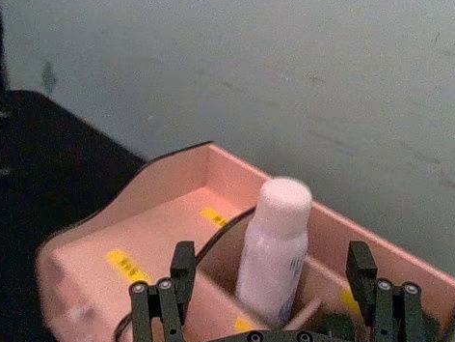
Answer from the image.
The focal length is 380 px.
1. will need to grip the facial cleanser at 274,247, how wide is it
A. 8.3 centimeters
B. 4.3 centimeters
B
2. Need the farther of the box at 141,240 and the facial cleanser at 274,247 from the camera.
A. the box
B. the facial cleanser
A
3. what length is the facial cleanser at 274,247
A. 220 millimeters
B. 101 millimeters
B
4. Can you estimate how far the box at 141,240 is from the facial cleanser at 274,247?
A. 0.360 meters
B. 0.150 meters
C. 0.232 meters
B
